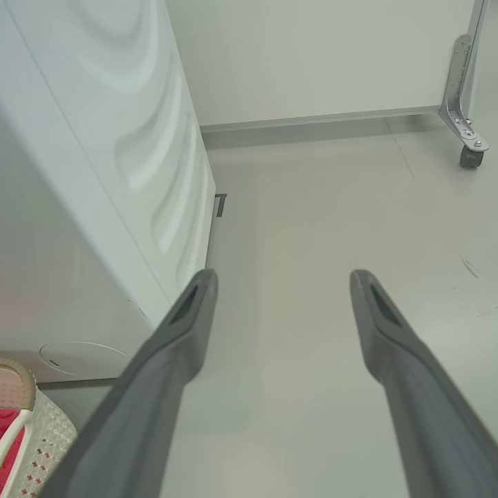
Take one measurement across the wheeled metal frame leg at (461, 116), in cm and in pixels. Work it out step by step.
True size ≈ 27.1 cm
Edge pixels: (453, 52), (469, 168)
Size in the image = √((469 − 453)² + (168 − 52)²) = 117 px
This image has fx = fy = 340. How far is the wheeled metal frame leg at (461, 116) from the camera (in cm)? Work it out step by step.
Depth = focal length × true size ÷ size in the image = 340 × 27.1 ÷ 117 = 78.8 cm
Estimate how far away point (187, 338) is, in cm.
8.4
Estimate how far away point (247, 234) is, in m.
0.73
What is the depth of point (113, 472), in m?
0.06
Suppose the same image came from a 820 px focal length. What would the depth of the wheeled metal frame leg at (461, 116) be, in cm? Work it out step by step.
Depth = focal length × true size ÷ size in the image = 820 × 27.1 ÷ 117 = 189.9 cm
